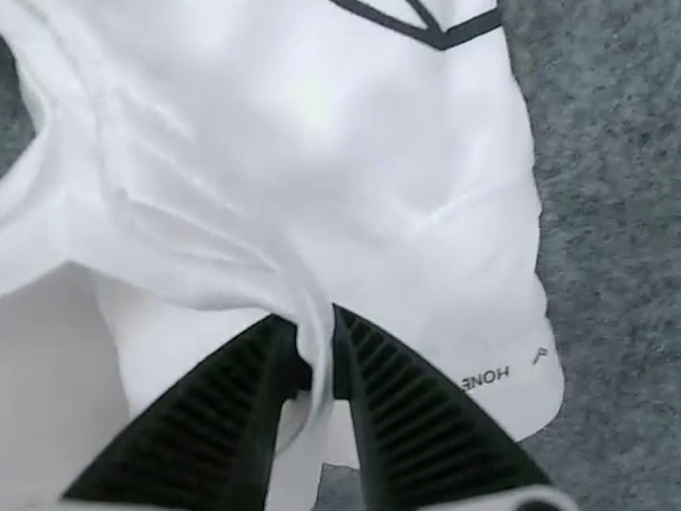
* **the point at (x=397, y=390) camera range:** 97mm
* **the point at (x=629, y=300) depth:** 192mm
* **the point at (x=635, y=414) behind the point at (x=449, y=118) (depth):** 63mm
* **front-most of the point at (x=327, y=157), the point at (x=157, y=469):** The point at (x=157, y=469)
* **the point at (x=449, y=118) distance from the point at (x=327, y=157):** 32mm
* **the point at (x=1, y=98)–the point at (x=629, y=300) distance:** 189mm
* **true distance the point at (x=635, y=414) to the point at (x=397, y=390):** 152mm
